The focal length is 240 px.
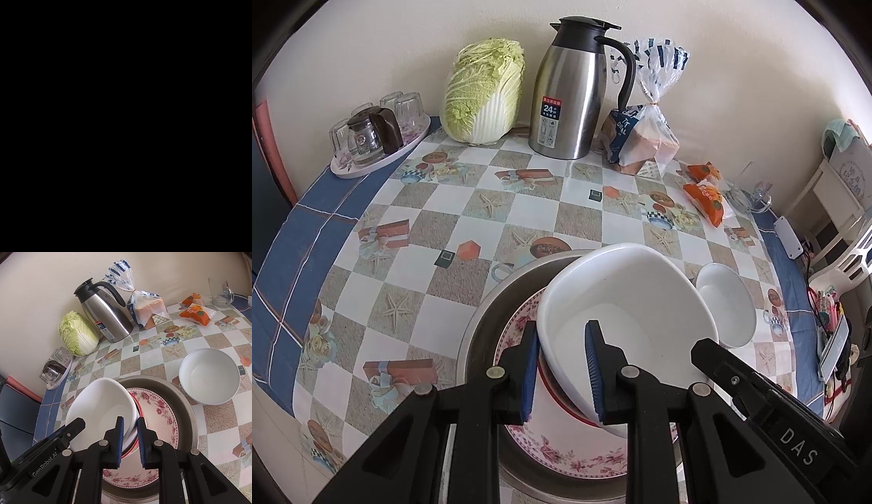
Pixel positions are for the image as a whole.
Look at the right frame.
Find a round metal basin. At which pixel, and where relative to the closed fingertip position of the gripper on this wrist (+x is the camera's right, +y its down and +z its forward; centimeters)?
[484, 329], offset (-6.0, 1.5, 4.5)

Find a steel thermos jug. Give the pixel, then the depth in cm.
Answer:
(577,92), 31.0 cm

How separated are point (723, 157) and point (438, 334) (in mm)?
709

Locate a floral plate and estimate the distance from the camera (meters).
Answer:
[562, 454], 0.143 meters

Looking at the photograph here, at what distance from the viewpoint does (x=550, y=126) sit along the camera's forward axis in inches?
14.16

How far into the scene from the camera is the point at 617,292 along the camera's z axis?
159 millimetres

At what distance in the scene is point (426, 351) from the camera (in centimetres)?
20.6

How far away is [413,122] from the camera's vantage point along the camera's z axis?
395mm

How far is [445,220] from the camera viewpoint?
11.61 inches

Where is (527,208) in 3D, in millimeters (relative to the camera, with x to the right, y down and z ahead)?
(-48, -83, 329)

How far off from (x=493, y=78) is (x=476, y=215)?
0.225 meters

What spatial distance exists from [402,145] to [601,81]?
397 millimetres

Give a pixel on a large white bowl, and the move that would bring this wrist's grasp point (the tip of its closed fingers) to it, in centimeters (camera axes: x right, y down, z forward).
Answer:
(631, 295), offset (4.9, -1.5, 3.0)

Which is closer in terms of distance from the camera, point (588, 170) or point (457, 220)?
point (457, 220)

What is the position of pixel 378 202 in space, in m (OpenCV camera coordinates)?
(-0.298, -0.104, 0.293)

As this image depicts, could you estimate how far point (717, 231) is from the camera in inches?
15.06

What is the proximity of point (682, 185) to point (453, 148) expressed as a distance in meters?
0.455

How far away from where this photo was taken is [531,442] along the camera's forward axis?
0.463 feet

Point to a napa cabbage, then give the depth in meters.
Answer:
[484,92], 0.290 meters

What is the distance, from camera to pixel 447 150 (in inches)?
15.00

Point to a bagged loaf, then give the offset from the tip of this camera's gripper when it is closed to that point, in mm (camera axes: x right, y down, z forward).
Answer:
(643,131), offset (137, -257, 202)

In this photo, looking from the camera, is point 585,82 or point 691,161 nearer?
point 585,82

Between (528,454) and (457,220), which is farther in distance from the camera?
(457,220)
